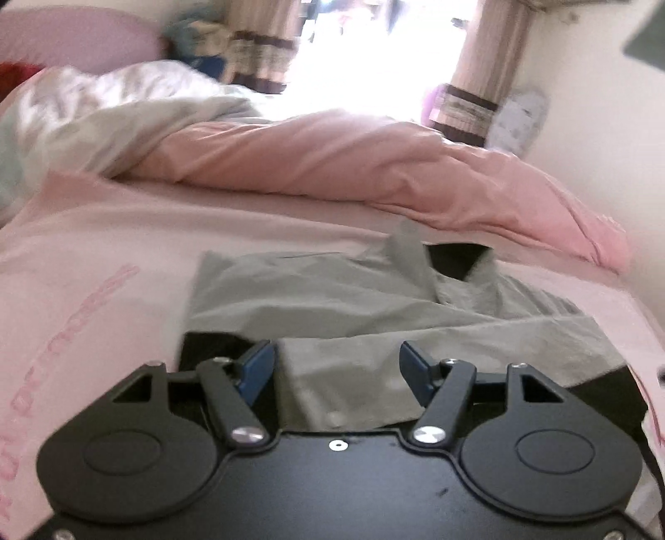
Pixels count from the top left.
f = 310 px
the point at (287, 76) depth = 1.69 meters
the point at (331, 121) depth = 0.44 meters
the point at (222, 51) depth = 1.47 meters
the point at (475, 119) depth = 1.87 meters
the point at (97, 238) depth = 0.27 meters
